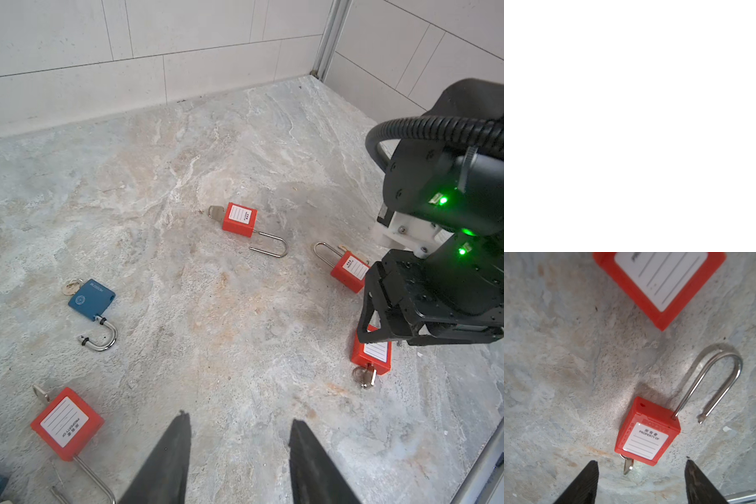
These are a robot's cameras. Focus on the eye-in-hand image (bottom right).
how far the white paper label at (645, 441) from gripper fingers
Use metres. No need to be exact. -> 0.02 m
